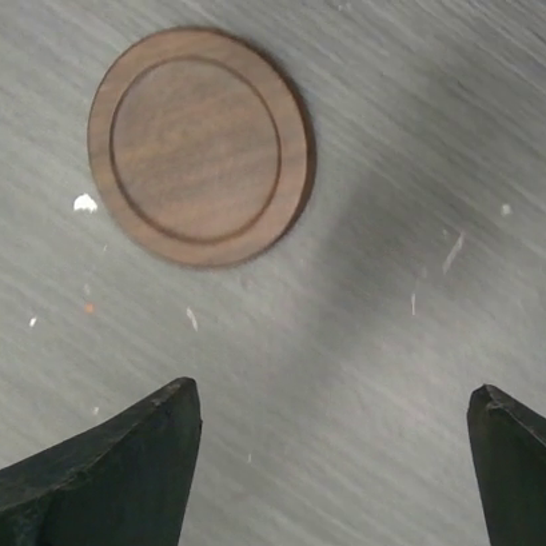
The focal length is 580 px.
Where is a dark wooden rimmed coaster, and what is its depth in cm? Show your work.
Position in the image: (199, 130)
Edges: (88, 148), (311, 148)
Span in the image = 311 − 88 = 223 px
Real span ≈ 9.1 cm
Depth = focal length × real span ÷ span in the image = 580 × 9.1 ÷ 223 = 23.7 cm
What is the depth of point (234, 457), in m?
0.27
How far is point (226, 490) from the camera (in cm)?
27.8
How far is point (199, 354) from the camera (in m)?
0.26
